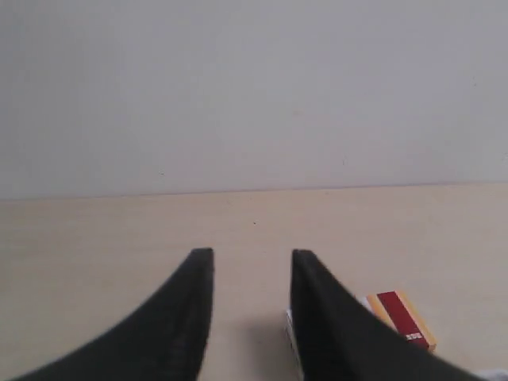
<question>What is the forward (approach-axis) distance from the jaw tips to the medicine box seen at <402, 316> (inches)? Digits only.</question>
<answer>7.7</answer>
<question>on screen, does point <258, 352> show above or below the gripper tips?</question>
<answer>below</answer>
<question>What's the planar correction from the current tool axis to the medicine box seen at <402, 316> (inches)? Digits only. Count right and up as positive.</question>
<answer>[5.4, -7.2]</answer>
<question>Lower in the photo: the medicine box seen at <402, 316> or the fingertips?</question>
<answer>the medicine box seen at <402, 316></answer>
